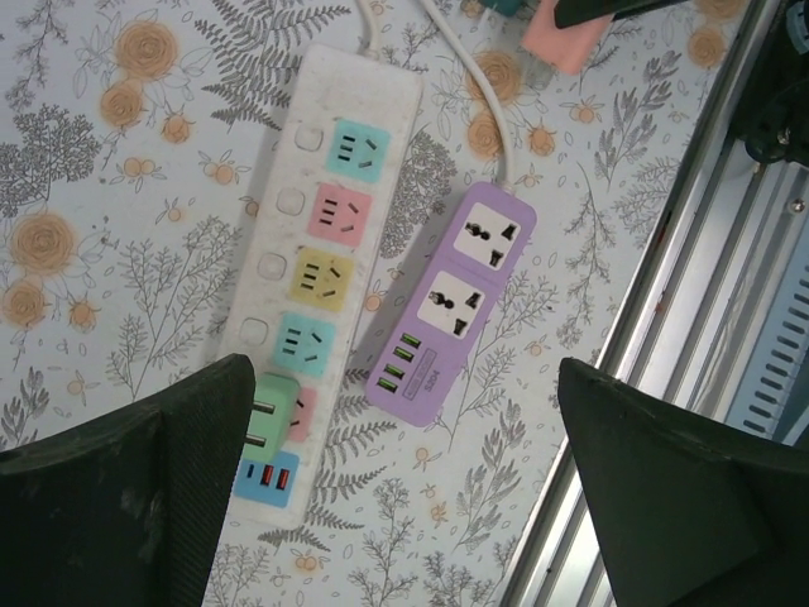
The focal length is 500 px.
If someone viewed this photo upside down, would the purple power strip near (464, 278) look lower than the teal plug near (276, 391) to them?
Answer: yes
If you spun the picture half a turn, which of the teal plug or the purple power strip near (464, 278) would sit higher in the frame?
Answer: the teal plug
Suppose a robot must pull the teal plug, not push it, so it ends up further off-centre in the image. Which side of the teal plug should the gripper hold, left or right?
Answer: left
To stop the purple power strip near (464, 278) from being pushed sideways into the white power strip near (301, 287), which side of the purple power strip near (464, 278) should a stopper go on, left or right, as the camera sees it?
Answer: left
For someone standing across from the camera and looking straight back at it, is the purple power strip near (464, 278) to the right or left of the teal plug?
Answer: left
